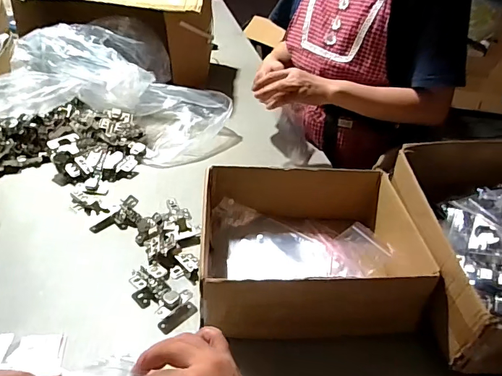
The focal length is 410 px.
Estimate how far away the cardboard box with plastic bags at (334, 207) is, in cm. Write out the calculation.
Opposite edges: (200, 266), (438, 266)
Physical size ≈ 37.9 cm
Apparent size = 438 - 200 = 238 px
Distance from the camera = focal length · physical size / apparent size = 410 · 37.9 / 238 = 65.3 cm
